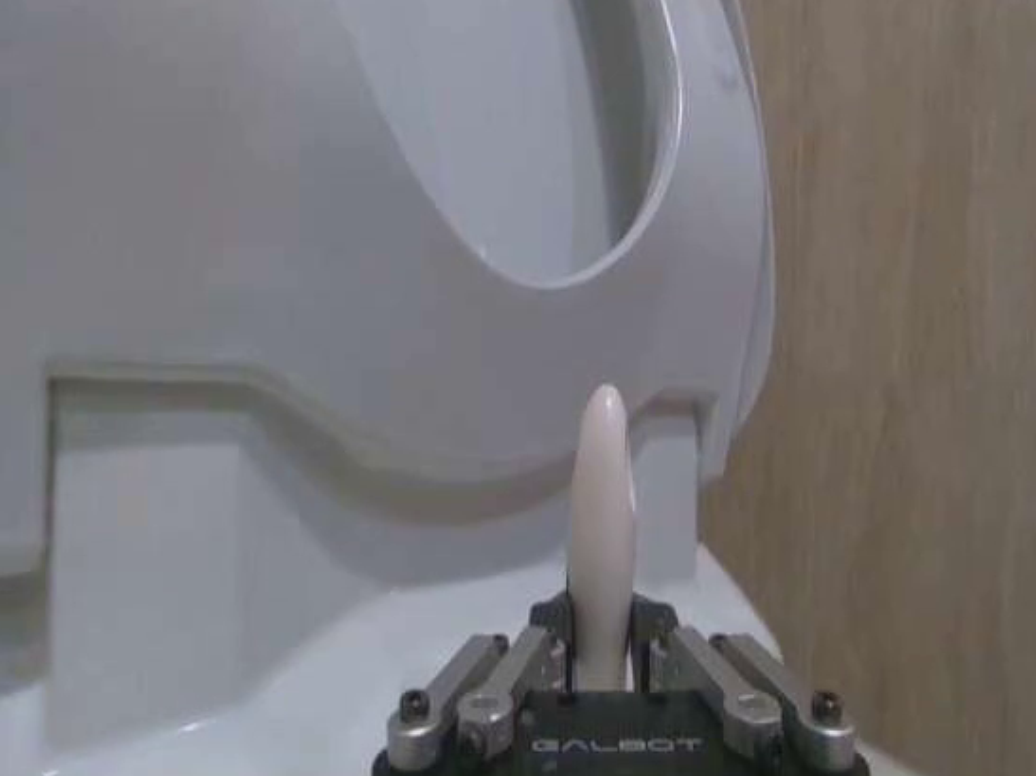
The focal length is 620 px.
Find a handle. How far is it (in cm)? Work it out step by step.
Pixel: (601, 506)
Endpoints: (571, 536), (635, 539)
Size in the image = √((635 − 571)² + (539 − 536)²) = 64 px
Actual size ≈ 2.0 cm
Depth = focal length × actual size ÷ size in the image = 620 × 2.0 ÷ 64 = 19.4 cm
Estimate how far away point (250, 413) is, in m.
0.217
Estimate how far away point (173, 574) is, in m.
0.202
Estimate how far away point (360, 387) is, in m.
0.230
